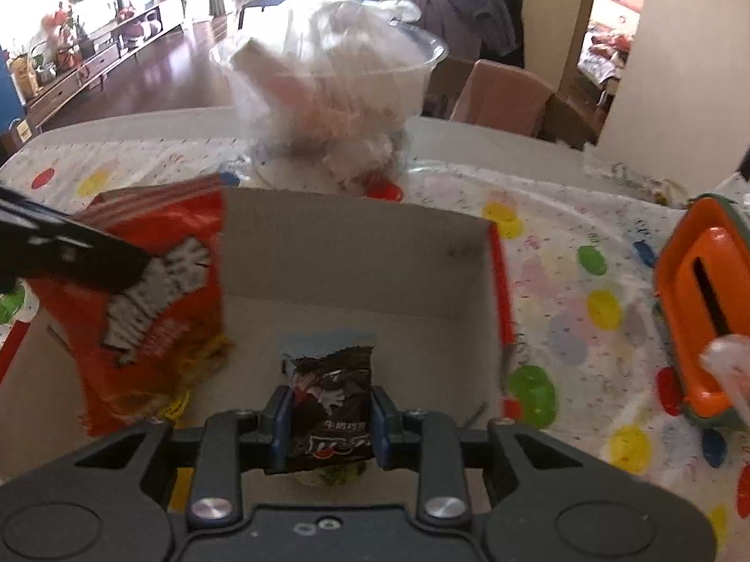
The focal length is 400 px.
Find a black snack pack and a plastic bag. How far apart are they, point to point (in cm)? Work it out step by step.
Black snack pack: at (331, 411), depth ~ 13.2 cm
Plastic bag: at (334, 78), depth ~ 29.4 cm
Gap across the image ~ 22.5 cm
Depth gap = 29.4 - 13.2 = 16.2 cm
Total distance = sqrt(gap across the image**2 + depth gap**2) = sqrt(22.5**2 + 16.2**2) = 27.7 cm
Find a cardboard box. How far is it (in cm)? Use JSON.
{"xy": [411, 275], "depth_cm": 27.6}
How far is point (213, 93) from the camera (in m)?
2.345
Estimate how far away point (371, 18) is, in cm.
28.9
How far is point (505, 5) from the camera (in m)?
1.256
